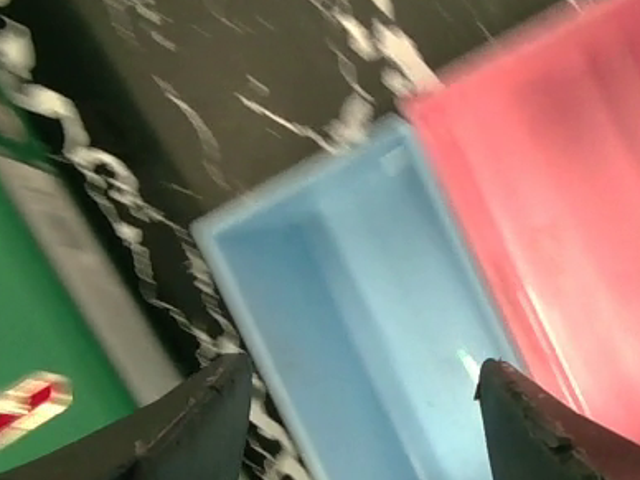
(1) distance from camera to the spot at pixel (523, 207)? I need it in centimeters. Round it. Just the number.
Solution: 24
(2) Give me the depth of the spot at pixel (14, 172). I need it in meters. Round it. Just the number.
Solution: 0.25
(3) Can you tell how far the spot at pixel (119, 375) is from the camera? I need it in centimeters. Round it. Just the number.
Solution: 23
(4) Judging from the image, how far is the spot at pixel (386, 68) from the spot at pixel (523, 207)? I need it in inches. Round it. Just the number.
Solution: 3
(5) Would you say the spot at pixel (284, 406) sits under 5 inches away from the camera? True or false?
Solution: false
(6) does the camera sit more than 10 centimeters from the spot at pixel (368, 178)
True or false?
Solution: true
